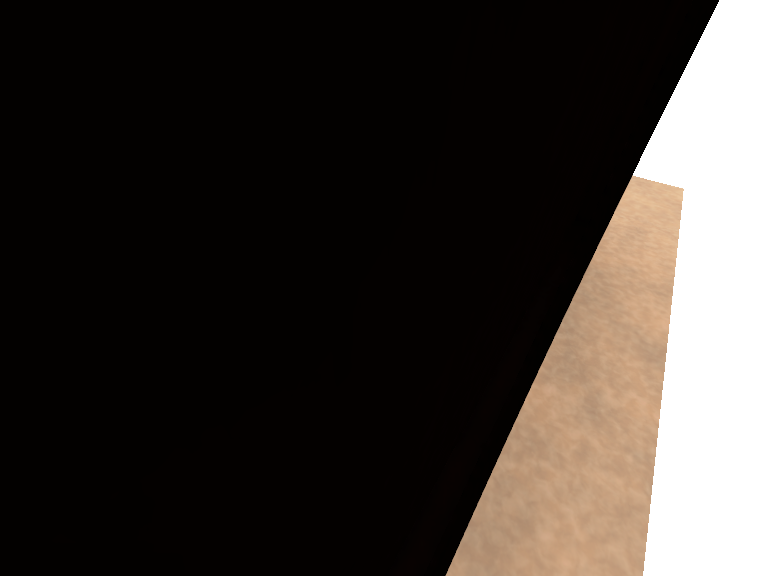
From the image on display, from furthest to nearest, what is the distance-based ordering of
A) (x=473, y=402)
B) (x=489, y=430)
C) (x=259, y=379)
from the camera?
(x=489, y=430)
(x=473, y=402)
(x=259, y=379)

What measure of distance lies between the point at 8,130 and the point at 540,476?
1578 millimetres

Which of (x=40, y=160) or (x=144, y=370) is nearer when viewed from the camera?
(x=40, y=160)

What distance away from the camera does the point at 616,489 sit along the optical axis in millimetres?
1321

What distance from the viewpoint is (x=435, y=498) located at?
50.08 inches

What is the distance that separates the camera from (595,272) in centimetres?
224.0

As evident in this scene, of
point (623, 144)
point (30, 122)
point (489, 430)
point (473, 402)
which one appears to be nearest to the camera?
point (30, 122)

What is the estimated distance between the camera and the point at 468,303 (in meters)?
0.493

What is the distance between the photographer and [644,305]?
204.2 centimetres

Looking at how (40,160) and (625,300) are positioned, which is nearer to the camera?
(40,160)

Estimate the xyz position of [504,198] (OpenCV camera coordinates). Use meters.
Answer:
(0.135, -0.100, 0.425)

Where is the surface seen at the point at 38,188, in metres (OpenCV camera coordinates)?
(-0.065, -0.019, 0.072)

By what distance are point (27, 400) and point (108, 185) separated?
0.051 metres

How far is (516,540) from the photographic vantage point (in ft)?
3.908

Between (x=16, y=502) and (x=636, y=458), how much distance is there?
1.764 metres

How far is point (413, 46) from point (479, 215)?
22.0 centimetres

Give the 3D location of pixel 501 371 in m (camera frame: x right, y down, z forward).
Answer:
(0.517, 0.368, 1.674)

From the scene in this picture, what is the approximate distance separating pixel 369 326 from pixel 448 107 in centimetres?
13.4

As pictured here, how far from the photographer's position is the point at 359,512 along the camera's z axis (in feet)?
1.425

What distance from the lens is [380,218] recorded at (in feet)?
0.633

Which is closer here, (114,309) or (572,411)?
(114,309)

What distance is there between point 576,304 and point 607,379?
476 millimetres

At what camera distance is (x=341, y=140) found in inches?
5.59
